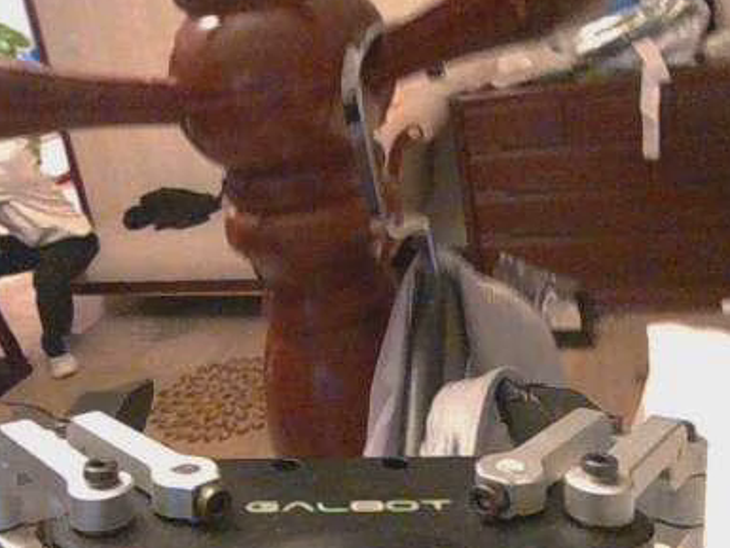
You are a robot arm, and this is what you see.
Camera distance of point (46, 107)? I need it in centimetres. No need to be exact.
25 centimetres from the camera.
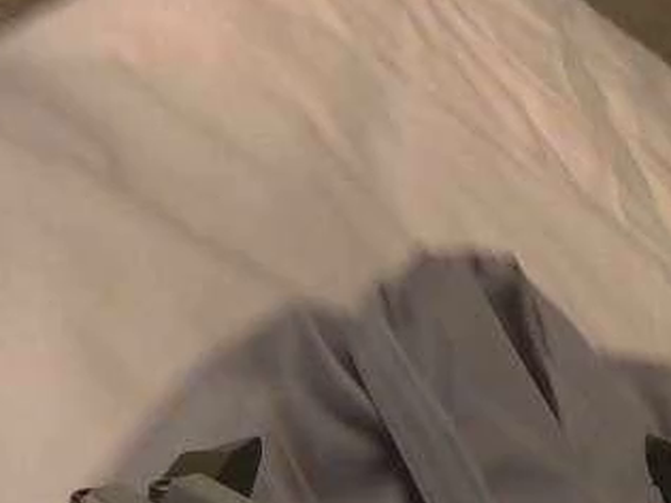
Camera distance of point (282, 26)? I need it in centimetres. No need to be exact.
61 centimetres from the camera.
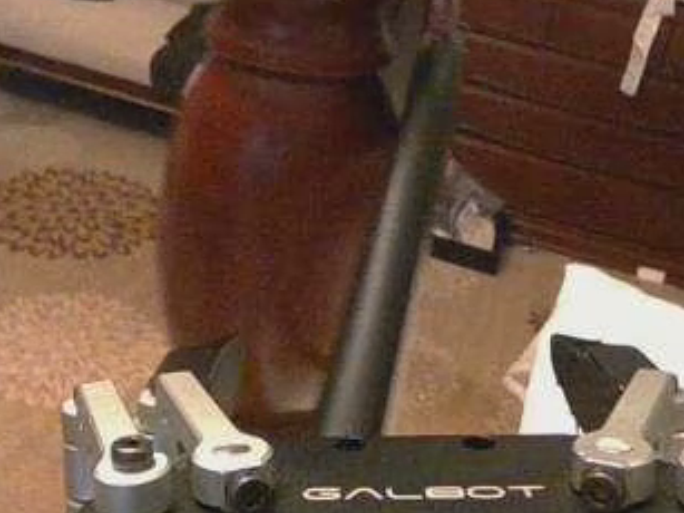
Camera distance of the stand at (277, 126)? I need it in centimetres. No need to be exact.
26 centimetres from the camera.
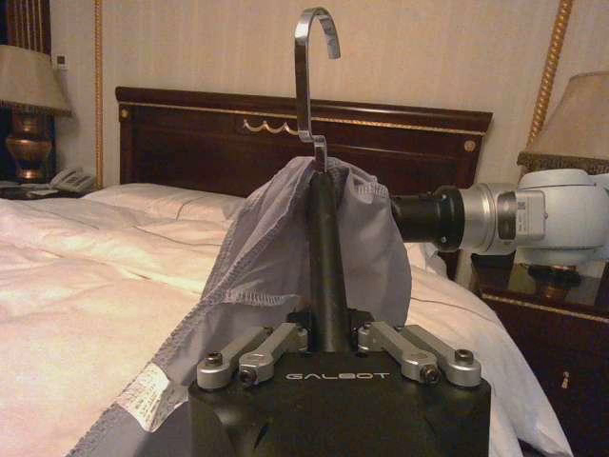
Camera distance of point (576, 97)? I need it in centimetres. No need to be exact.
126 centimetres from the camera.
